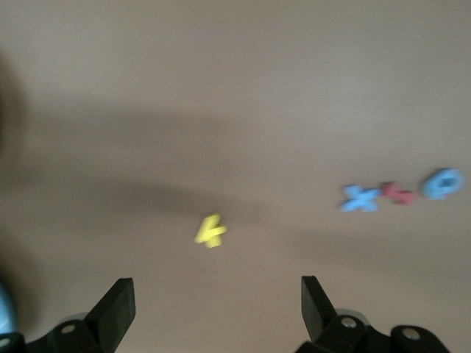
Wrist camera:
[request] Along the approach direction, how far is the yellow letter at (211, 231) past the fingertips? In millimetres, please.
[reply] 150 millimetres
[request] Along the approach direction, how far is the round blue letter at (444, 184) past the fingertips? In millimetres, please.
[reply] 139 millimetres
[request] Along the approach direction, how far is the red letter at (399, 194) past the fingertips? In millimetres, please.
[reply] 143 millimetres
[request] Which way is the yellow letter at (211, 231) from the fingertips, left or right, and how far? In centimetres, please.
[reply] Left by 1.6 centimetres
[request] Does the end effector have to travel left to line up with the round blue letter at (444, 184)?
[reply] No
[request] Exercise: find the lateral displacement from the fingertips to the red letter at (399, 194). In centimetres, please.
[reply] Right by 18.8 centimetres
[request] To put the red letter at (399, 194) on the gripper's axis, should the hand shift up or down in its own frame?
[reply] Up
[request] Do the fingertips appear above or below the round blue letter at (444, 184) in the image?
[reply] Below
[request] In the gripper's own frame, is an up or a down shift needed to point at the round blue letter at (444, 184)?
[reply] Up
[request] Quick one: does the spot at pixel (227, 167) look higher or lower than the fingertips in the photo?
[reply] Higher
